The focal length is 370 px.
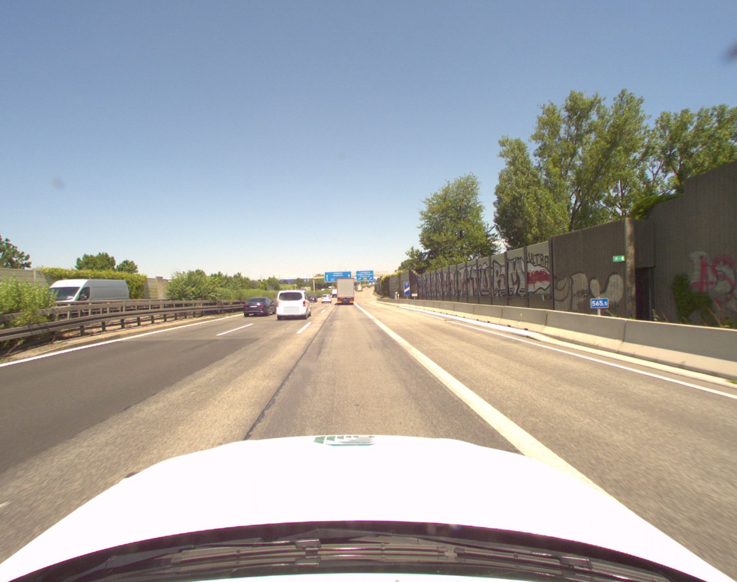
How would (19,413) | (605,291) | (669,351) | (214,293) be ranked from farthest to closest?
(214,293) > (605,291) > (669,351) > (19,413)

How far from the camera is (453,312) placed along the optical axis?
2347 centimetres

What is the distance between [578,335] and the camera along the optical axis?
11157 millimetres

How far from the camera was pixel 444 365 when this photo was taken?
8.07m

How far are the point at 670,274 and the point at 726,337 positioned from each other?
4.78 metres

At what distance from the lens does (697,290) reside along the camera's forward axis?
1029 cm

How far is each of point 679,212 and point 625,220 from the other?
3.94ft

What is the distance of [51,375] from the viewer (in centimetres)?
744

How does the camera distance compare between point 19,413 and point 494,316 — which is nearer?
point 19,413

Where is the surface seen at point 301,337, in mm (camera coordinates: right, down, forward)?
(-2496, 1688, 13447)

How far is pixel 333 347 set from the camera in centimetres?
1074

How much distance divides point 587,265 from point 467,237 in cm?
3117

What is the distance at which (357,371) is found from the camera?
747 cm

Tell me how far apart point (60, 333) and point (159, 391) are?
9.73 m

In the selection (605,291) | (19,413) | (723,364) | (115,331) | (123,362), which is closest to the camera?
(19,413)

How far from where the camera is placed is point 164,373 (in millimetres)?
7446

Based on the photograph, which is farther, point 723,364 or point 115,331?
point 115,331

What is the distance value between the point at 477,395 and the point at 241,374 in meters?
4.36

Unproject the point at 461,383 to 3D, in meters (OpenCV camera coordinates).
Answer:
(1.55, 1.55, 6.47)

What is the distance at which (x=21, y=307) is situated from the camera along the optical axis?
1048 centimetres

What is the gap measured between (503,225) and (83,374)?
39.3 metres

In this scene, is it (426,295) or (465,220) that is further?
(465,220)

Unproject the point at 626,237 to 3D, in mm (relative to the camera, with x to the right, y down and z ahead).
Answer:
(7177, -1481, 11114)
